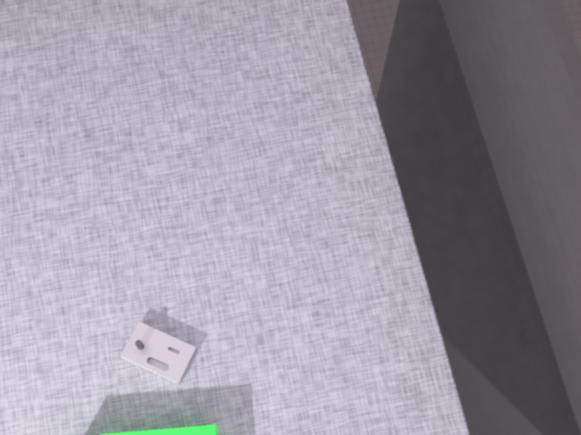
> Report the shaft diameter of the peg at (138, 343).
0.8 cm.
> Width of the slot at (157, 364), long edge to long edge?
0.8 cm.
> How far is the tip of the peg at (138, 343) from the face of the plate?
1.8 cm.
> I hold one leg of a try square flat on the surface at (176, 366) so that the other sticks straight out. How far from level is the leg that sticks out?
90°.
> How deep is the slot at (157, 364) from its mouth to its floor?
1.1 cm.
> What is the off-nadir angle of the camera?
20°.
